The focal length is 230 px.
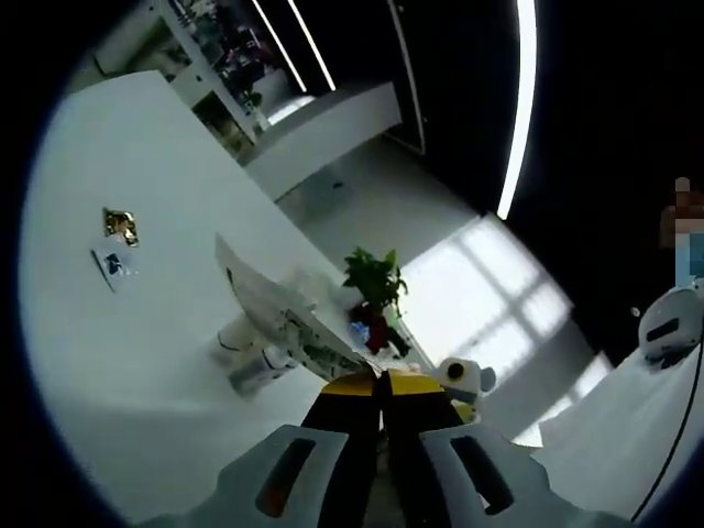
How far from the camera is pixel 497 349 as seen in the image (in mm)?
2120

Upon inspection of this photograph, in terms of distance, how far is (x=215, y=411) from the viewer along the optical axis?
0.606ft

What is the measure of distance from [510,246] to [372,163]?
2336 mm

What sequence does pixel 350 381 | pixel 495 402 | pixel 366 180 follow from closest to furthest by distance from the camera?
pixel 350 381, pixel 495 402, pixel 366 180

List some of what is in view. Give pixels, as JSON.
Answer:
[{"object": "small white packet", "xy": [109, 265]}, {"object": "group", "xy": [251, 354]}, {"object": "flat printed packet", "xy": [288, 321]}]

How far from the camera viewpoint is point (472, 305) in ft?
7.737

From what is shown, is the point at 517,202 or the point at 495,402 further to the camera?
the point at 517,202

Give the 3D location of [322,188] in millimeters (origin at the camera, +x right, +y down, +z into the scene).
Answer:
(-779, -1246, 3288)

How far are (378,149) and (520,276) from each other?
2849mm

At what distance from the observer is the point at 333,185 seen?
327.9 cm

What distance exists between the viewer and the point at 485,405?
191.8 cm

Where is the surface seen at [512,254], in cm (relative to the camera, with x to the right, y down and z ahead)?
(165.5, -20.4, 245.8)

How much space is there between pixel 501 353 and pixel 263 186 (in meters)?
3.394

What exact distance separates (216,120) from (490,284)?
4.017 metres

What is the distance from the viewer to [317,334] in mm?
101

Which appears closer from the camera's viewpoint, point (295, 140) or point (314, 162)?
point (295, 140)

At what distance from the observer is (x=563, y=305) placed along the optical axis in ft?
6.828

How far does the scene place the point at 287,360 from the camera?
0.814 ft
